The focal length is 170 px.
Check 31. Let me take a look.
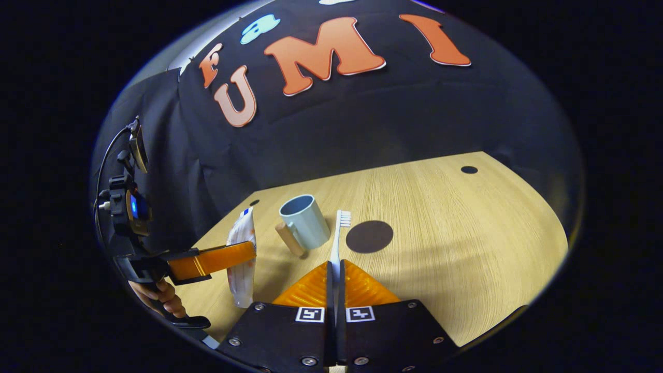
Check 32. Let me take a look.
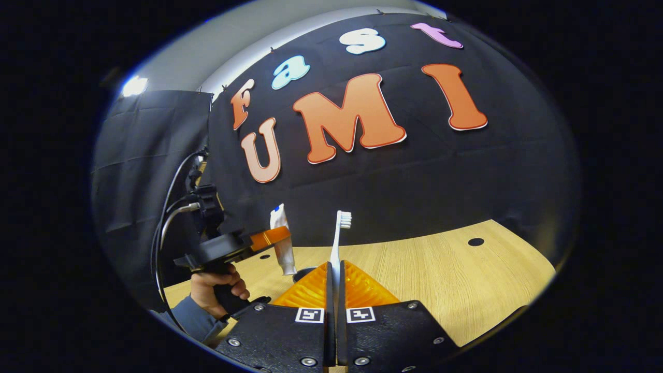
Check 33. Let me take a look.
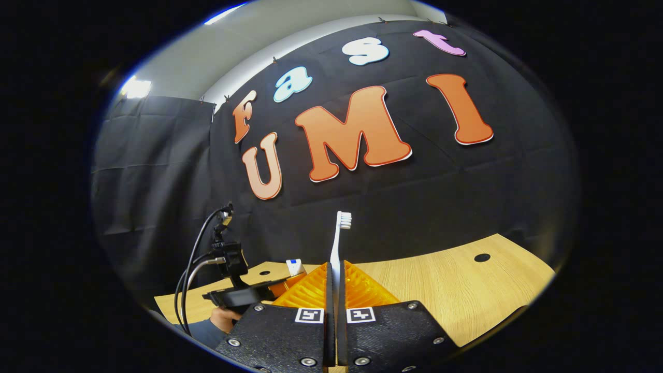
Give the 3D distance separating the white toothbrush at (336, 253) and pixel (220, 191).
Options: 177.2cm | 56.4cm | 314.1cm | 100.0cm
100.0cm
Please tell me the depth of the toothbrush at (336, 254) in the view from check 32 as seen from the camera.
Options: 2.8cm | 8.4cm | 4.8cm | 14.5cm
14.5cm
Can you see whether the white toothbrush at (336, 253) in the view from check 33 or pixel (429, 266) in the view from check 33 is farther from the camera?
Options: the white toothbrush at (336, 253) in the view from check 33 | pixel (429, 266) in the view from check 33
pixel (429, 266) in the view from check 33
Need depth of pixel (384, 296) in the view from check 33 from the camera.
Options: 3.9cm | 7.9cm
7.9cm
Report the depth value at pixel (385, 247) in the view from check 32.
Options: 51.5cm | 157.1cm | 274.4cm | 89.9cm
51.5cm
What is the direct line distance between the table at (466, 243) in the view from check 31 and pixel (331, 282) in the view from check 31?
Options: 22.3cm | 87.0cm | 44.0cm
22.3cm
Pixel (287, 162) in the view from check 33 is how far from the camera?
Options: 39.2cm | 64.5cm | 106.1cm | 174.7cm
64.5cm
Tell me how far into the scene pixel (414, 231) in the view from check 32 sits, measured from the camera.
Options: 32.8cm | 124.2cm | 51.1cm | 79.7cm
51.1cm
